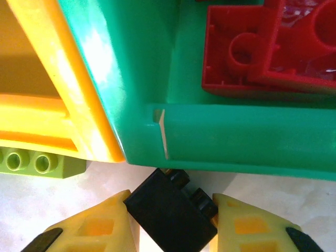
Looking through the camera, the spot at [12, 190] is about 0.126 meters away.
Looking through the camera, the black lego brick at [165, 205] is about 0.074 meters away.
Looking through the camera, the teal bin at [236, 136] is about 0.055 meters away.
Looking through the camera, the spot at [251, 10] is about 0.066 meters away.
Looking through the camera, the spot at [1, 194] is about 0.127 meters away.
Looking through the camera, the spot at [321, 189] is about 0.094 meters away.
